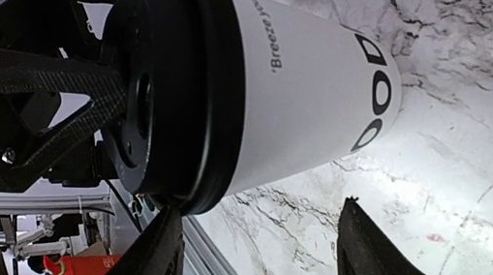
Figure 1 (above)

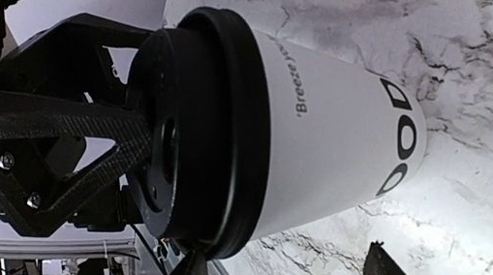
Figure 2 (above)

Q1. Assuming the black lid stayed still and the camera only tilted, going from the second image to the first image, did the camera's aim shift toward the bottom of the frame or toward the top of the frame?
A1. toward the bottom of the frame

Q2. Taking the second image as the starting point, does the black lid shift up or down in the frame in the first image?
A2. up

